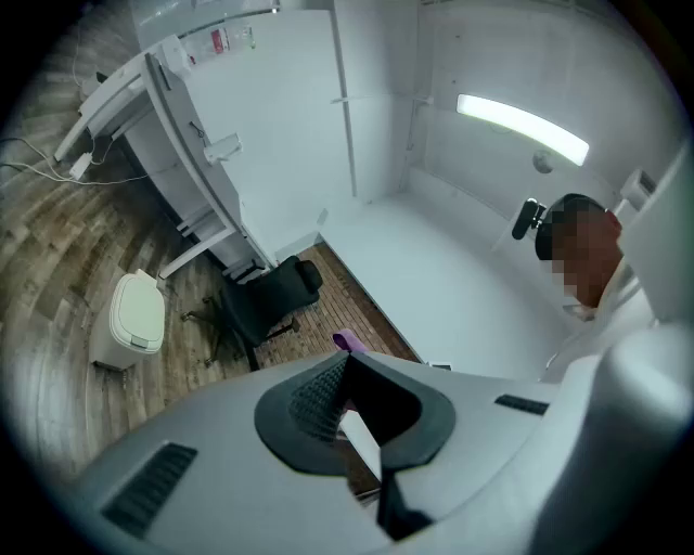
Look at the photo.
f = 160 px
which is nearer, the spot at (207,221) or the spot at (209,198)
spot at (209,198)
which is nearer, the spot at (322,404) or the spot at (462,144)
spot at (322,404)
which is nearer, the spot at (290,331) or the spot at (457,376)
spot at (457,376)
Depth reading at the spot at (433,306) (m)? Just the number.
1.40
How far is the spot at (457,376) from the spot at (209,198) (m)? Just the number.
1.20
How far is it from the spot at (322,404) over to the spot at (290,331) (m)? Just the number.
1.69
